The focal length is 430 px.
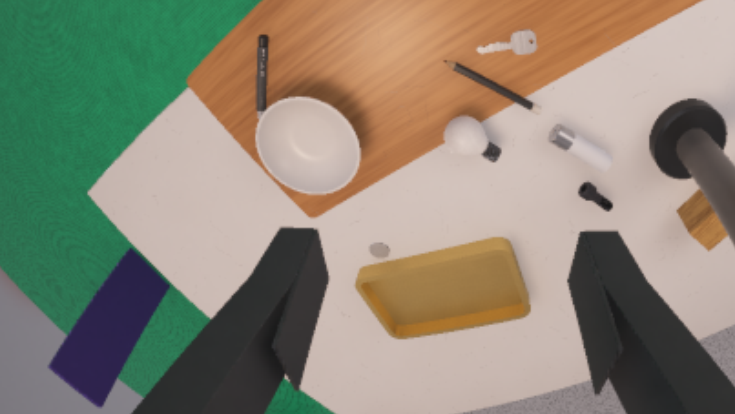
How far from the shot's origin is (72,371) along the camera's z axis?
5.480 feet

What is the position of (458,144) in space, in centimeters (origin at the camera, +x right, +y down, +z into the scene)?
(8.3, -5.7, 38.6)

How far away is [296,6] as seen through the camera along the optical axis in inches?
14.70

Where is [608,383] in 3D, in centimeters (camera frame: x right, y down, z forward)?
(40.2, 31.8, 62.3)

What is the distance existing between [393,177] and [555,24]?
23.2cm

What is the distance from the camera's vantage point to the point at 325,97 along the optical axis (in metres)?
0.426

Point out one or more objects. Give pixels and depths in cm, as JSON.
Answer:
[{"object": "bulb", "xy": [469, 139], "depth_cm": 38.1}, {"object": "battery", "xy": [580, 148], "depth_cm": 37.9}, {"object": "bowl", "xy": [307, 144], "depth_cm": 46.0}, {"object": "pen", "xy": [261, 73], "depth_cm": 41.2}, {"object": "coin", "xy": [380, 250], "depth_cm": 53.7}, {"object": "pencil", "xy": [493, 86], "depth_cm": 37.4}]

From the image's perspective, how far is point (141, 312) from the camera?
2.140m

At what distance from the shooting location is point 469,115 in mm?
406

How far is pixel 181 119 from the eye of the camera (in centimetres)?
48.0

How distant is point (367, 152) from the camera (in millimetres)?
455

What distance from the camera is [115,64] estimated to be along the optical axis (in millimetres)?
1540

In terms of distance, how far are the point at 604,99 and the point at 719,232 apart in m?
0.219

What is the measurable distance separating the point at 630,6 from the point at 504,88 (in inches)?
5.66
